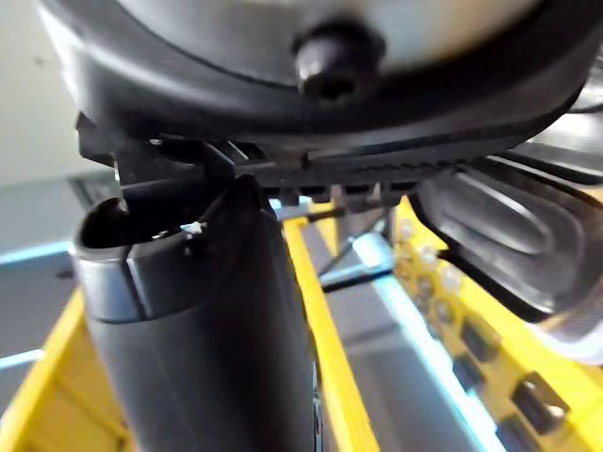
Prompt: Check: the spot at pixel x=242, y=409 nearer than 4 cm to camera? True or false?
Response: false

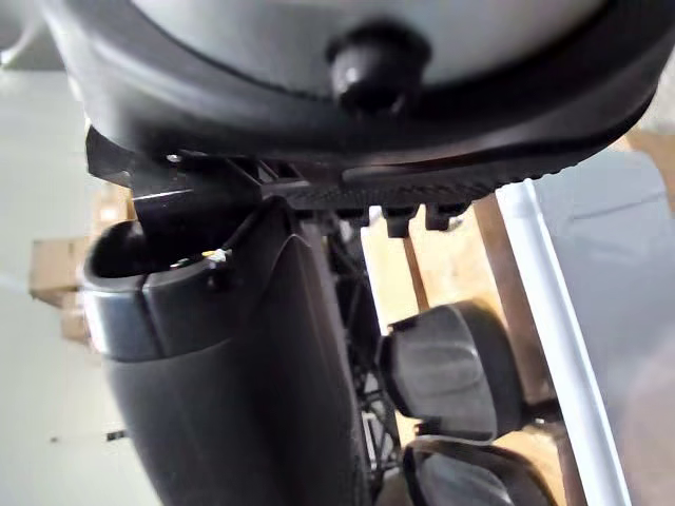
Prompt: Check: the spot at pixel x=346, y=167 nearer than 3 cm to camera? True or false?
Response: false

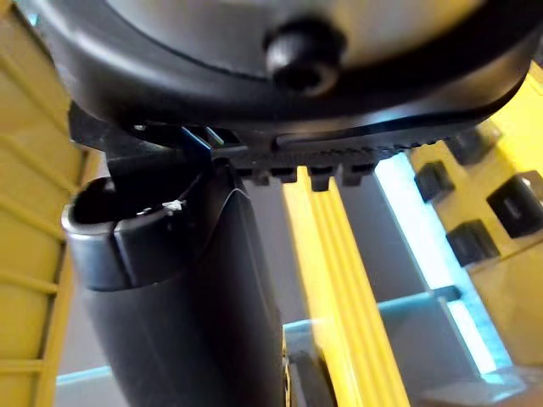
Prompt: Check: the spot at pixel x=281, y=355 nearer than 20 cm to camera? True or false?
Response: true

